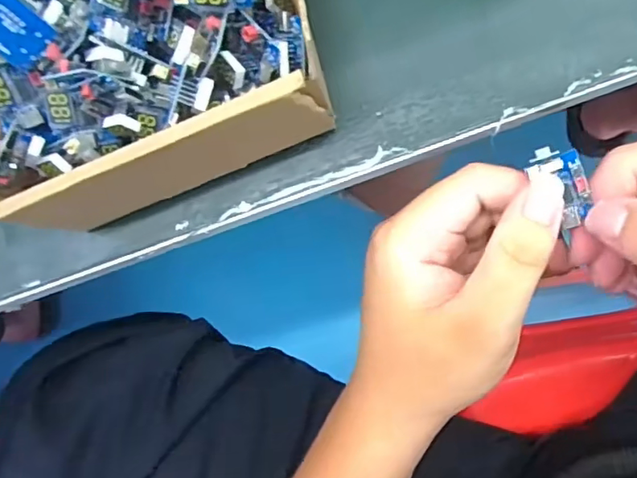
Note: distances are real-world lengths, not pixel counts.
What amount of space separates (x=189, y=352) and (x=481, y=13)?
0.309 metres

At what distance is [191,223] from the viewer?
256 millimetres

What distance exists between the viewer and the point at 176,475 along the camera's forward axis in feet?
1.157

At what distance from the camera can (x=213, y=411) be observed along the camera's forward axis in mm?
386

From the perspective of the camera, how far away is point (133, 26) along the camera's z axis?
0.214 m

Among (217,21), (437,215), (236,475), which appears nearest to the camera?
(217,21)

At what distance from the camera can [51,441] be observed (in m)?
0.369

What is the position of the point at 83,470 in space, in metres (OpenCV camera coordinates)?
(-0.152, 0.151, 0.359)

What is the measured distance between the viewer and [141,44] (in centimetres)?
21.7

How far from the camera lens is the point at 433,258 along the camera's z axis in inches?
8.70

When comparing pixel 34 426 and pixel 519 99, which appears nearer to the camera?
pixel 519 99

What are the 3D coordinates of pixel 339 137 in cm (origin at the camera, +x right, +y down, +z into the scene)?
(1.0, -4.5, 24.0)

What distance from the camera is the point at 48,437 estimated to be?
370mm

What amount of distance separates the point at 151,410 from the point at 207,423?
38 millimetres

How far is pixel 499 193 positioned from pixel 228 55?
12.1 centimetres

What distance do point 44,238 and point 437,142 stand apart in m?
0.190

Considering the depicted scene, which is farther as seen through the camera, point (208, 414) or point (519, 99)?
point (208, 414)

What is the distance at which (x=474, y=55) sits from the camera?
0.762 ft

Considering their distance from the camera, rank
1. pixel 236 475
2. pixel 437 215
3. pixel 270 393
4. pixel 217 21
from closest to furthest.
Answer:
pixel 217 21 → pixel 437 215 → pixel 236 475 → pixel 270 393

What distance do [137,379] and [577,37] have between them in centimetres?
34.3

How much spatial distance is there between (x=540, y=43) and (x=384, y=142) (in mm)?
78

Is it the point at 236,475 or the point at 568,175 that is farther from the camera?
the point at 236,475

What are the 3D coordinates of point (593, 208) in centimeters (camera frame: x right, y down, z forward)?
(11.2, -1.2, 21.3)
